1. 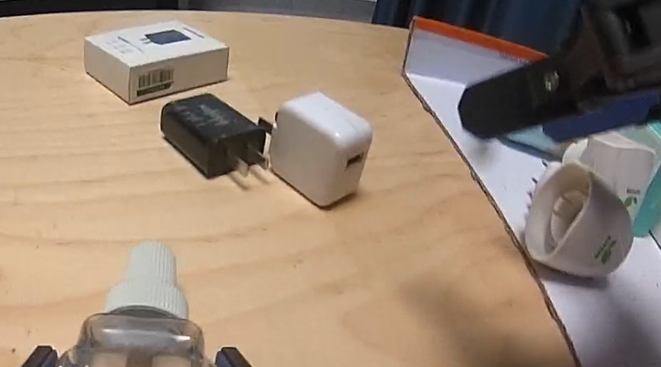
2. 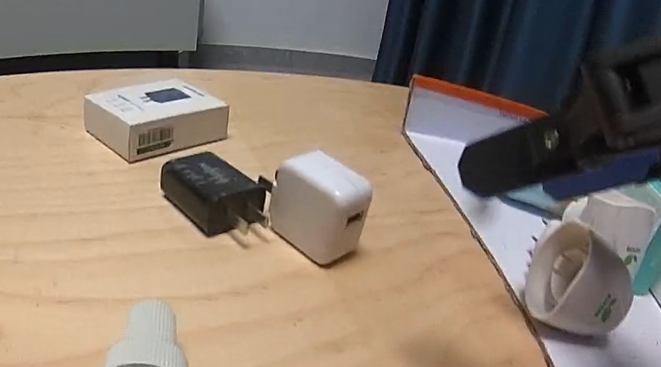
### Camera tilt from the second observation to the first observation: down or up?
Down.

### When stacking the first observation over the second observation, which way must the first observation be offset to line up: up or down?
Down.

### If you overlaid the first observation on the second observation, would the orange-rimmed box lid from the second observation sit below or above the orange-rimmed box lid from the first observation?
Below.

